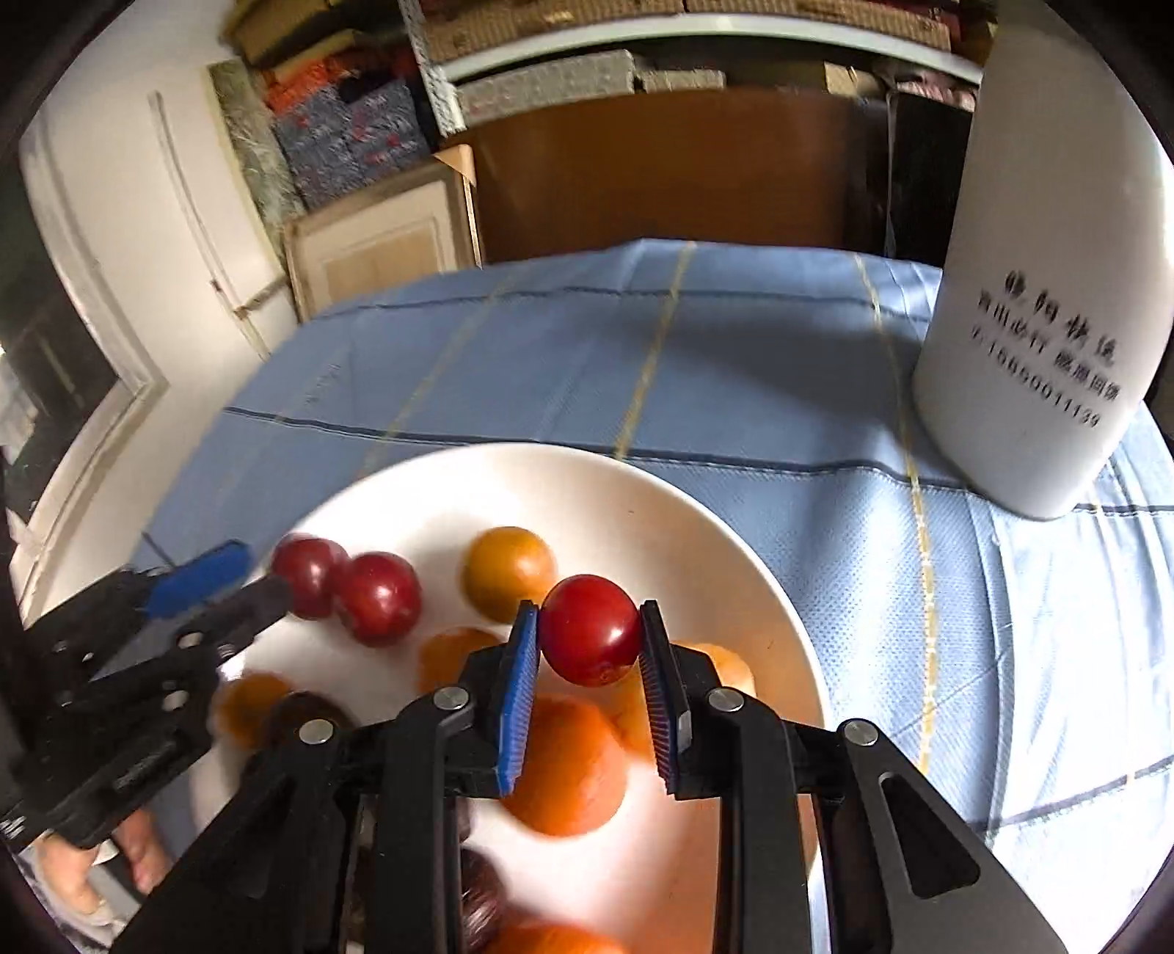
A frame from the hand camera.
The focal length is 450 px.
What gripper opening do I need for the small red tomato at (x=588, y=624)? Best guess: 2.9 cm.
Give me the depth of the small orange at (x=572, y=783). I'd say 10.0 cm.
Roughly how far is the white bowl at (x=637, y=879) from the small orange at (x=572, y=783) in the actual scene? My estimate is 5.5 cm.
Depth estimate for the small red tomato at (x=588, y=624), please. The small red tomato at (x=588, y=624) sits about 11.1 cm away.
